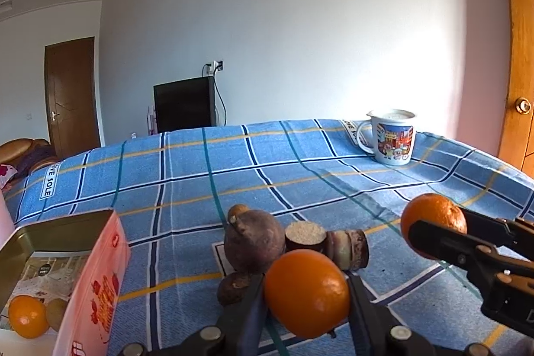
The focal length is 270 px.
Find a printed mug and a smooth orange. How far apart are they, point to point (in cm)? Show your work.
Printed mug: pixel (394, 132), depth: about 44.3 cm
Smooth orange: pixel (304, 288), depth: about 9.9 cm
Difference across the image: about 24.1 cm
Depth difference = 44.3 - 9.9 = 34.4 cm
Straight-line distance = sqrt(difference across the image^2 + depth difference^2) = sqrt(24.1^2 + 34.4^2) = 42.0 cm
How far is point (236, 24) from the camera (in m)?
1.312
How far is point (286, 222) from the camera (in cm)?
27.9
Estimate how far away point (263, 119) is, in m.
1.515
